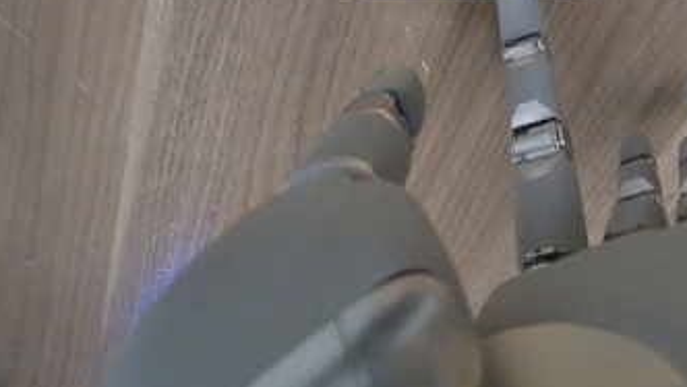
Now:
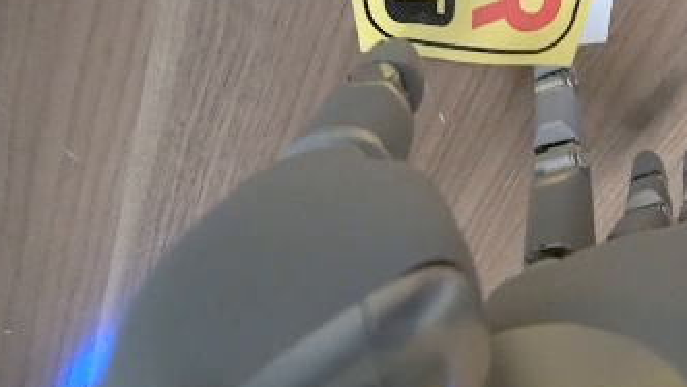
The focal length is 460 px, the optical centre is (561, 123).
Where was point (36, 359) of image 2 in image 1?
[56, 293]
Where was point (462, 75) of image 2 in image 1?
[444, 22]
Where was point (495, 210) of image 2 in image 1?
[483, 171]
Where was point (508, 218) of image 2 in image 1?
[496, 181]
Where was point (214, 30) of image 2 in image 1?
out of view
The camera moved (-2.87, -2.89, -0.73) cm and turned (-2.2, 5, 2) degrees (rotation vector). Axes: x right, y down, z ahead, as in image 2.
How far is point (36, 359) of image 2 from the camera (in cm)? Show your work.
Same point in image 1: (56, 293)
Lens distortion: small, but non-square pixels can throw off triangulation
Depth ≈ 27.5 cm
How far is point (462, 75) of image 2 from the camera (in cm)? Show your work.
Same point in image 1: (444, 22)
Lens distortion: small, but non-square pixels can throw off triangulation
Depth ≈ 21.7 cm
